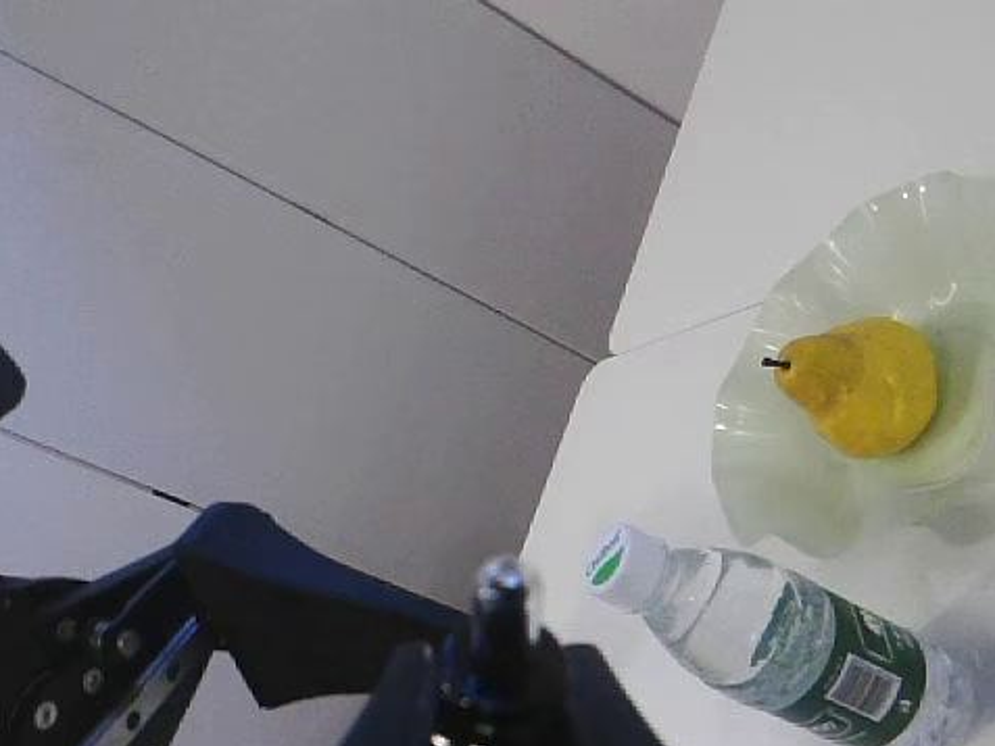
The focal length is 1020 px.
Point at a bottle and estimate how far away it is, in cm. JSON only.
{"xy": [768, 636], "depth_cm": 41.2}
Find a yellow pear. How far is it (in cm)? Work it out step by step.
Location: (860, 376)
Edge pixels: (806, 408), (936, 368)
Size in the image = √((936 - 806)² + (408 - 368)²) = 136 px
Real size ≈ 6.7 cm
Depth = focal length × real size / size in the image = 1020 × 6.7 / 136 = 50.2 cm
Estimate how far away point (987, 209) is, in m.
0.513
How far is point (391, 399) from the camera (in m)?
1.382
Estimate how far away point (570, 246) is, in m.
1.526
